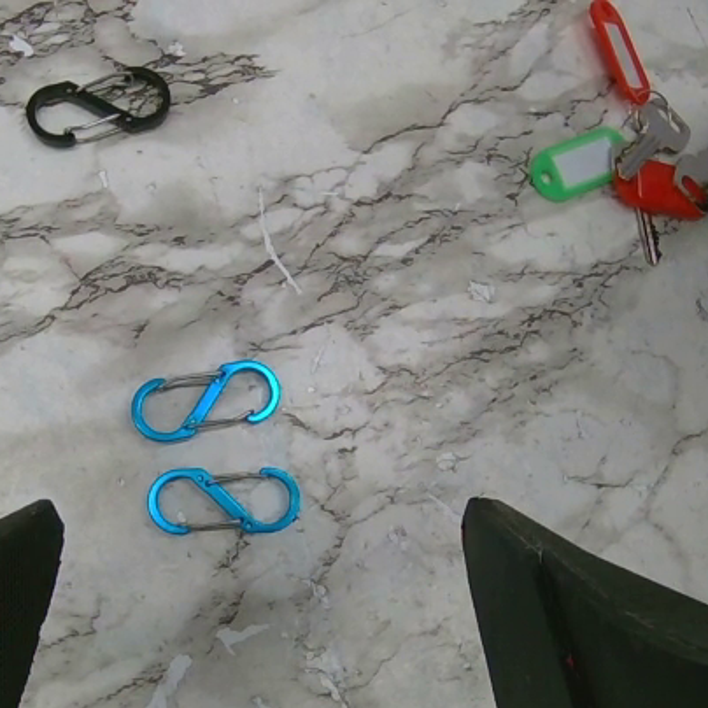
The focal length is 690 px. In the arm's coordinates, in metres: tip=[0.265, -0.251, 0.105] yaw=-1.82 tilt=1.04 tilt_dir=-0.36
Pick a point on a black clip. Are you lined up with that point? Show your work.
Black clip: pixel (97, 107)
Where the gripper would land if it went straight down: (225, 525)
Offset right in the picture ≈ -0.047 m
Offset up in the picture ≈ 0.146 m
Picture right, in the arm's axes = (cos(yaw), sin(yaw)) = (cos(-1.82), sin(-1.82)) = (-0.247, -0.969)
Picture up, in the arm's axes = (-sin(yaw), cos(yaw)) = (0.969, -0.247)
Move = offset right × picture right + offset up × picture up = -0.047 × (-0.247, -0.969) + 0.146 × (0.969, -0.247) = (0.153, 0.009) m
Goal = tip + move = (0.265, -0.251) + (0.153, 0.009) = (0.418, -0.242) m
Distance to move = √(0.153² + 0.009²) = 0.153 m
Lined up (within 0.02 m)? 0.153 ≥ 0.02, so no
